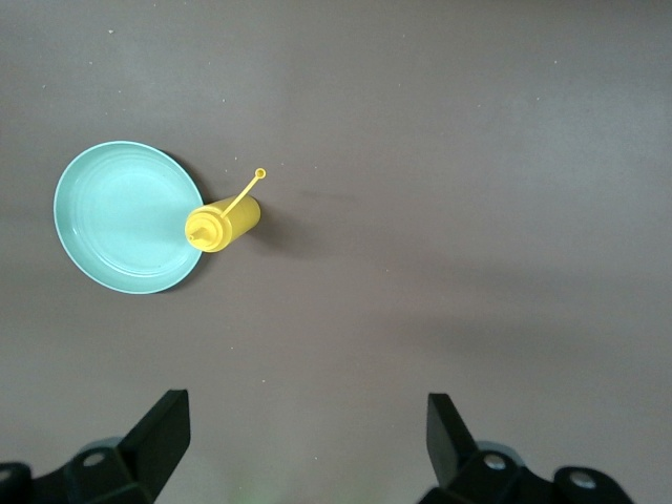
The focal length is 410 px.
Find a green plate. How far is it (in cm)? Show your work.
Position in the image: (120, 226)
Opposite edges: (128, 142), (128, 292)
Apparent size = 292 - 142 = 150 px
True size ≈ 19.6 cm
Distance from the camera = focal length · true size / apparent size = 410 · 19.6 / 150 = 53.6 cm
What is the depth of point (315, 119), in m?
0.51
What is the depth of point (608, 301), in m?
0.55
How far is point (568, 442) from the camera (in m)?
0.60
